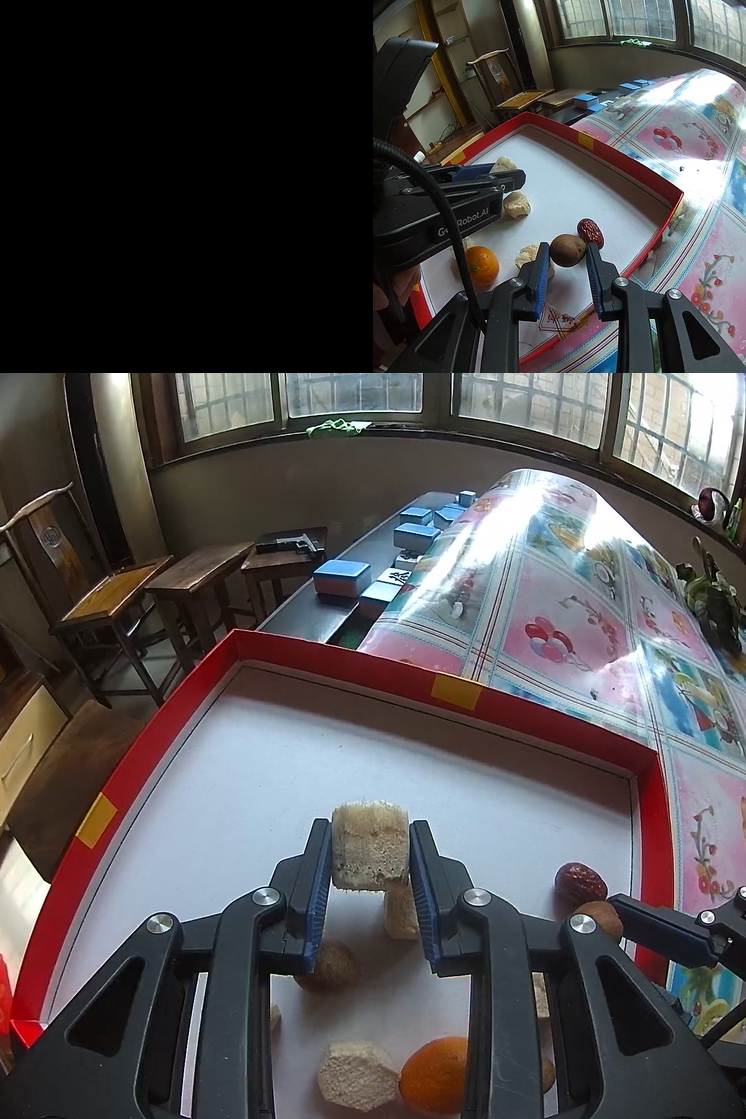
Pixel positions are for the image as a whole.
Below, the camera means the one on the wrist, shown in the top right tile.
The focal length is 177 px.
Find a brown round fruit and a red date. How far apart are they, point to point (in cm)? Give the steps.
Brown round fruit: at (568, 250), depth ≈ 11.7 cm
Red date: at (590, 233), depth ≈ 13.6 cm
Gap in the image plane ≈ 2.0 cm
Depth gap = 13.6 - 11.7 = 1.9 cm
Straight-line distance = sqrt(gap in the image plane^2 + depth gap^2) = sqrt(2.0^2 + 1.9^2) = 2.8 cm
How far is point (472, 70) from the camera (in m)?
1.146
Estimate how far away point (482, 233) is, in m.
0.167
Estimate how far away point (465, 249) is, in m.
0.138
